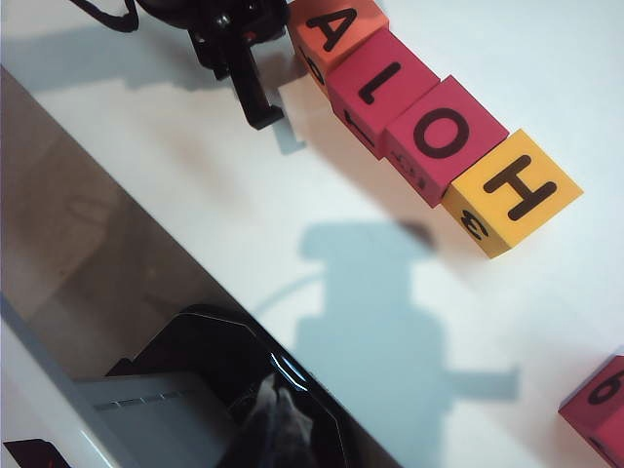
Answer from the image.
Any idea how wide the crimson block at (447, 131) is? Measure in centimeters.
6

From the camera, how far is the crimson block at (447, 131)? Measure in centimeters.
26

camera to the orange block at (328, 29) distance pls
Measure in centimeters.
28

